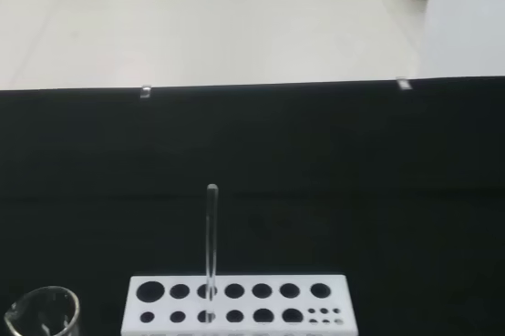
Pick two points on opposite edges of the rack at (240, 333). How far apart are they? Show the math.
Actual size ≈ 22.7 cm
Edge pixels: (121, 335), (356, 335)
Size in pixels = 356 - 121 = 235 px
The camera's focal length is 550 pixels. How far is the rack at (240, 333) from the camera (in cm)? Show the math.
Distance = focal length · actual size / size in pixels = 550 · 22.7 / 235 = 53.1 cm
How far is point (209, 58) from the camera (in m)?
2.707
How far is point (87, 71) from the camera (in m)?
2.638
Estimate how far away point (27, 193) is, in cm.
84.9
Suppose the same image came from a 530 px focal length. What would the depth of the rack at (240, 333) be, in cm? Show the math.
Distance = focal length · actual size / size in pixels = 530 · 22.7 / 235 = 51.2 cm
